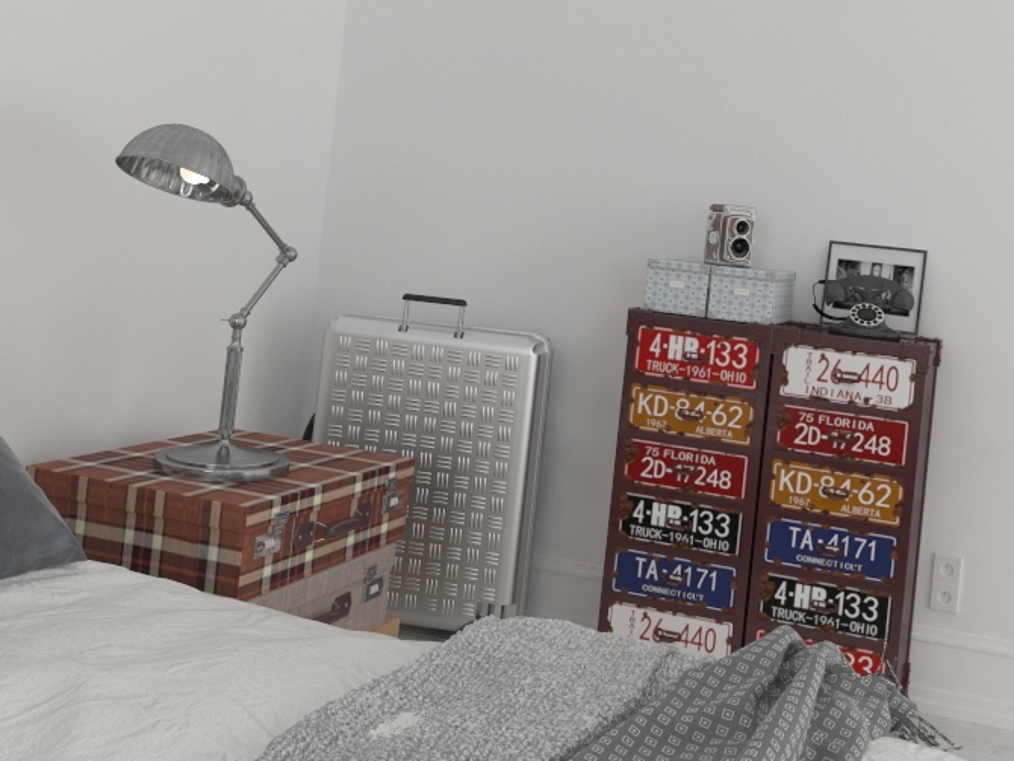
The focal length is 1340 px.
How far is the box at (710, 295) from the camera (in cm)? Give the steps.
Endpoints: (645, 282), (793, 300)
Real size ≈ 37.9 cm
Size in pixels = √((793 - 645)² + (300 - 282)²) = 149 px
Distance = focal length × real size / size in pixels = 1340 × 37.9 / 149 = 340.8 cm
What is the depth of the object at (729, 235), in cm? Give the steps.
Endpoints: (732, 205), (727, 265)
Real size ≈ 15.6 cm
Size in pixels = √((732 - 727)² + (265 - 205)²) = 60 px
Distance = focal length × real size / size in pixels = 1340 × 15.6 / 60 = 348.4 cm
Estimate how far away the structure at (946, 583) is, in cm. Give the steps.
Endpoints: (948, 554), (944, 612)
Real size ≈ 14.6 cm
Size in pixels = √((948 - 944)² + (612 - 554)²) = 58 px
Distance = focal length × real size / size in pixels = 1340 × 14.6 / 58 = 337.3 cm
